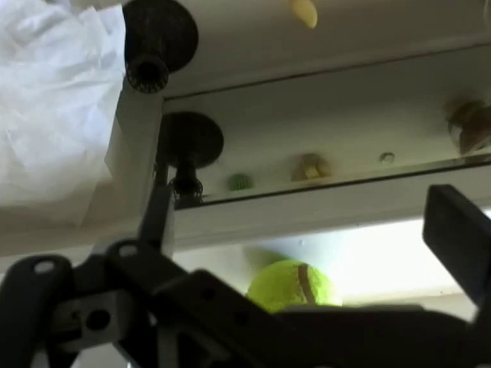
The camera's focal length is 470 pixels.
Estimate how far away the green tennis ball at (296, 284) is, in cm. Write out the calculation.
Physical size ≈ 5.6 cm
Opposite edges: (247, 289), (330, 281)
Size in pixels = sqrt((330 - 247)^2 + (289 - 281)^2) = 83 px
Distance = focal length * physical size / size in pixels = 470 * 5.6 / 83 = 31.7 cm
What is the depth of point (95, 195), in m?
0.403
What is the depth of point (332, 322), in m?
0.093
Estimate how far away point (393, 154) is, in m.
0.624
